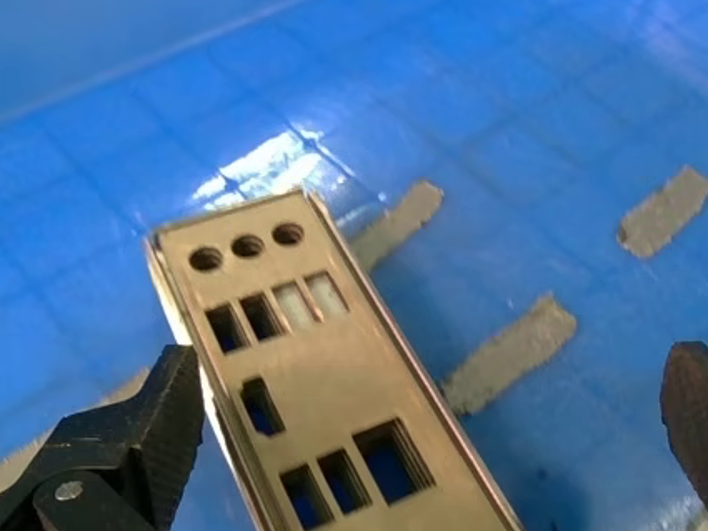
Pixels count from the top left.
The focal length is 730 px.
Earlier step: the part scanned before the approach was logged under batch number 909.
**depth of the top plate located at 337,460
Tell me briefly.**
Roughly 163 mm from the viewpoint.

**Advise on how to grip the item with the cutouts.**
Grip it firmly by its two long outer edges, keeping the jaws clear of the openings.

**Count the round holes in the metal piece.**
Three round holes

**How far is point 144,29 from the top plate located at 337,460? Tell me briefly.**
Around 180 mm, point to point.

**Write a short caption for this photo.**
Gripper above a slotted metal plate on blue

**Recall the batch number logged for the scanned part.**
Batch number 909

